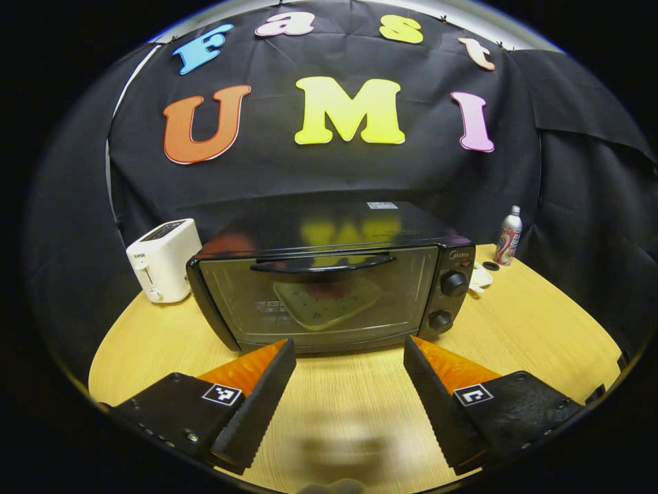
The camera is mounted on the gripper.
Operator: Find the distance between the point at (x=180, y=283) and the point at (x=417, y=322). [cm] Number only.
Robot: 45.4
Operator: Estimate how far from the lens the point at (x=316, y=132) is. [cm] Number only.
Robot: 54.1
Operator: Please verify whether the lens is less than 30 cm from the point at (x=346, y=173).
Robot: No.
